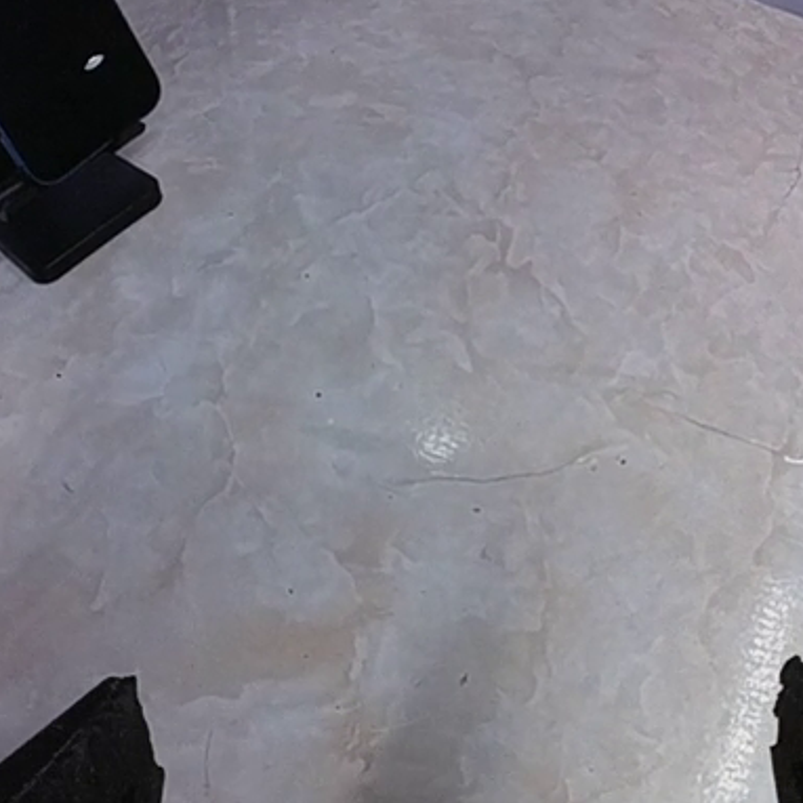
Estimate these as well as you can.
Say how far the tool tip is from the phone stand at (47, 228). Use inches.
approximately 10.9in
